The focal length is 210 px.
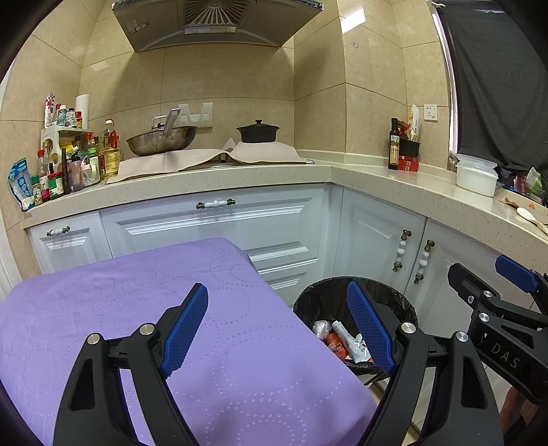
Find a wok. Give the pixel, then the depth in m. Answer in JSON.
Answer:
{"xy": [160, 140], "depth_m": 0.635}

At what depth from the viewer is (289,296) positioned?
88.8 centimetres

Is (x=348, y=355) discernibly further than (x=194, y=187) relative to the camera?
No

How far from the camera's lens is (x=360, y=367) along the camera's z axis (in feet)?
0.883

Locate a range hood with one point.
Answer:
[215, 20]

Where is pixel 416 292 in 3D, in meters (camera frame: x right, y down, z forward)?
(0.369, 0.162, 0.449)

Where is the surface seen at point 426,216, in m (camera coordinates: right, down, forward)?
(0.352, -0.034, 0.405)

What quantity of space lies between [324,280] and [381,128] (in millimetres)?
785

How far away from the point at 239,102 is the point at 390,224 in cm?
100.4

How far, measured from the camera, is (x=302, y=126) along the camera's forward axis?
1081 mm

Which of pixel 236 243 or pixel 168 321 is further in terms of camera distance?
pixel 236 243

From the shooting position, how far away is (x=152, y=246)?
59.3cm

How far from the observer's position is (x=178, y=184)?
544 mm

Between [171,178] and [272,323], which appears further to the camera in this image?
[171,178]

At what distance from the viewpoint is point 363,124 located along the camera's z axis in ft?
2.564

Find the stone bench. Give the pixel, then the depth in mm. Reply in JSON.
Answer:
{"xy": [219, 178], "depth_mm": 584}

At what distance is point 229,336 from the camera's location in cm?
25.7

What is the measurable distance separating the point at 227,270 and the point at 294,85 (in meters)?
1.188

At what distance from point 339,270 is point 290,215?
0.297 meters

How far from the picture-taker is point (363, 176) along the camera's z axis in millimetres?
559
